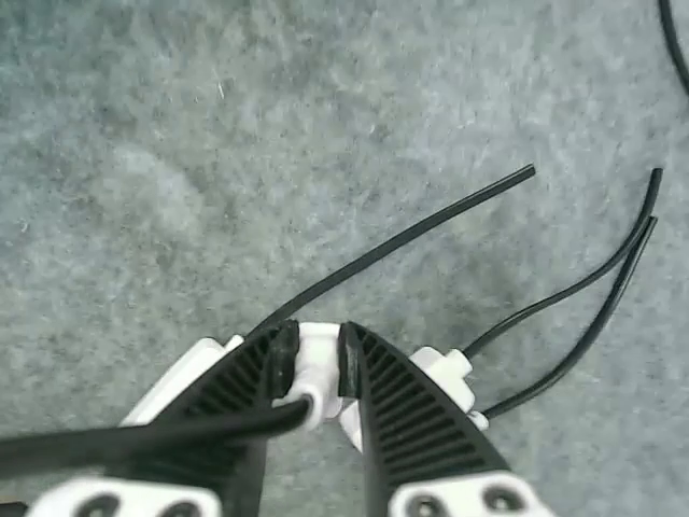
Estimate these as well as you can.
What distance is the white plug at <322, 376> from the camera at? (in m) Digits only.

0.117

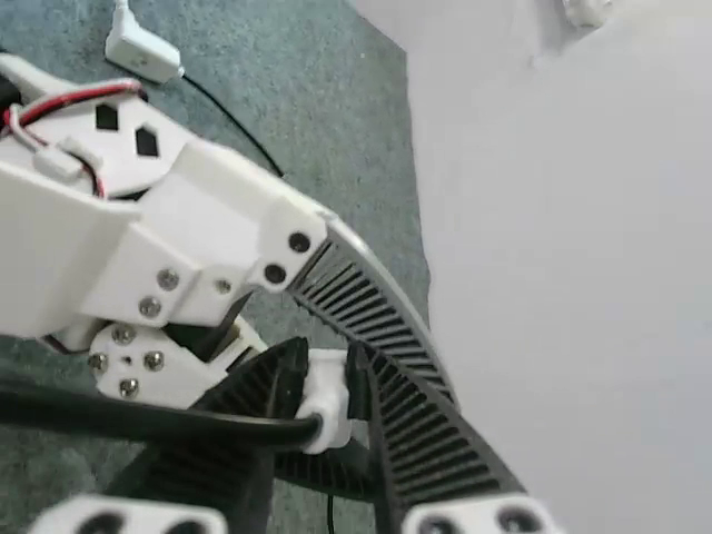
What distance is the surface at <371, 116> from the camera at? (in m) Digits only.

0.645

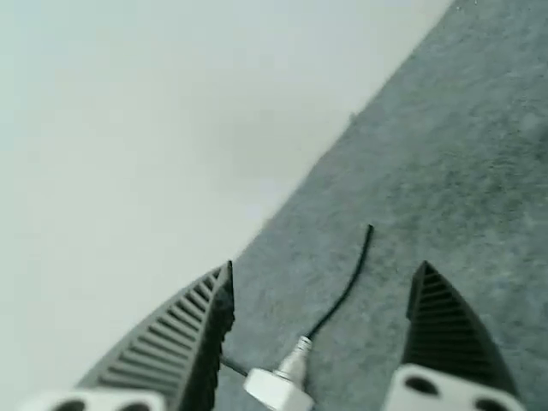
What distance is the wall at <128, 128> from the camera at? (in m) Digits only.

0.407

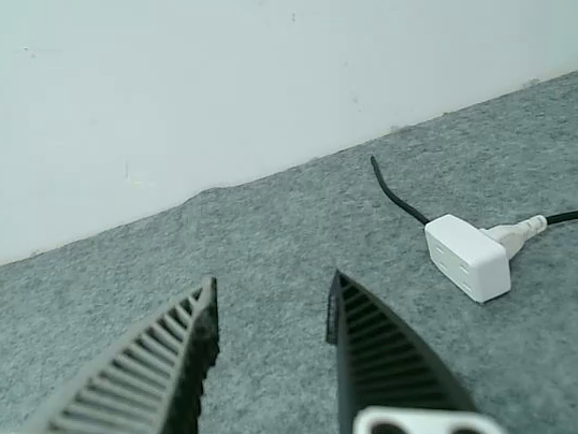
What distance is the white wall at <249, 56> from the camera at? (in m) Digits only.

0.403

